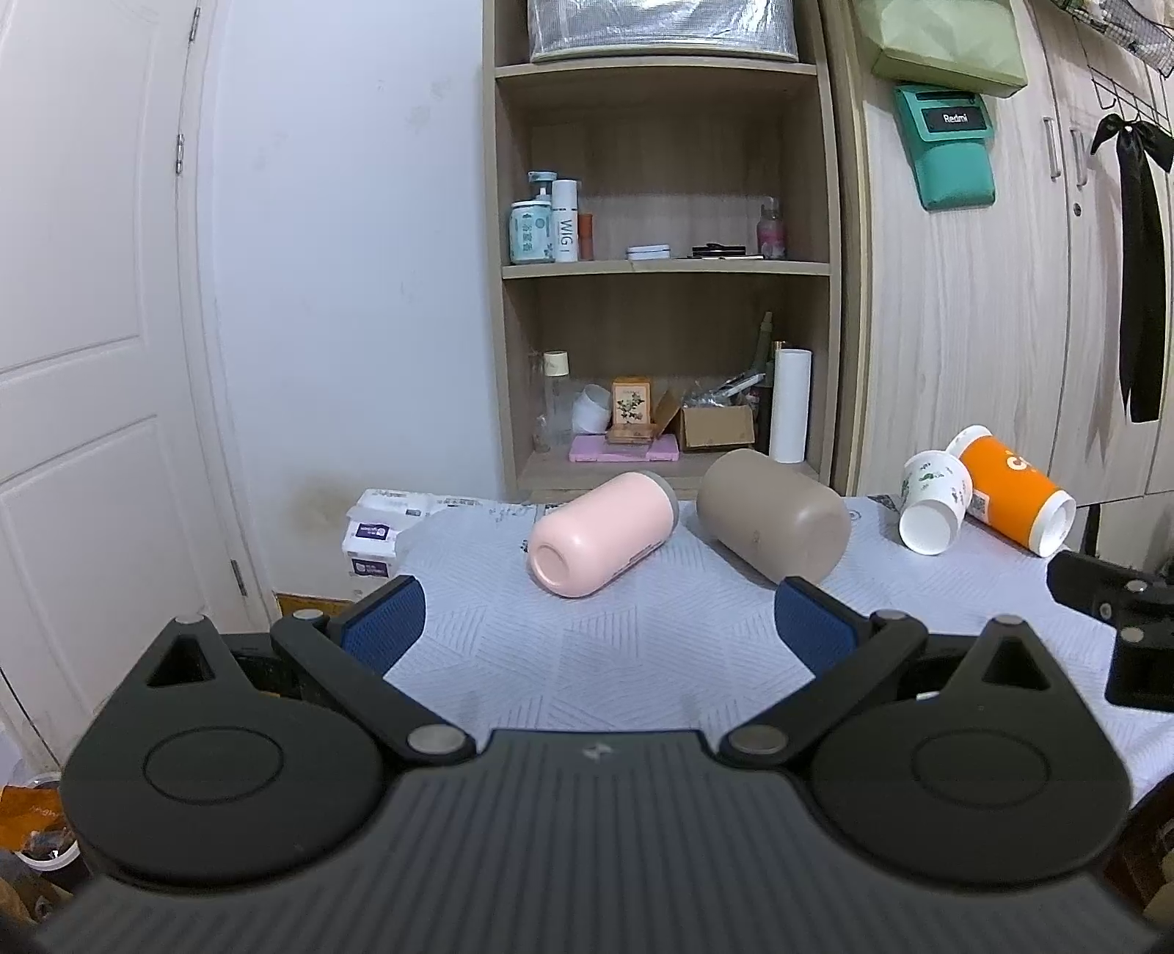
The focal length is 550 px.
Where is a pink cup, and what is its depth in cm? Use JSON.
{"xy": [609, 528], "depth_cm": 36.4}
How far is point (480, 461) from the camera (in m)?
1.205
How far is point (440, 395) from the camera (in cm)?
116.3
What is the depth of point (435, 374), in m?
1.148
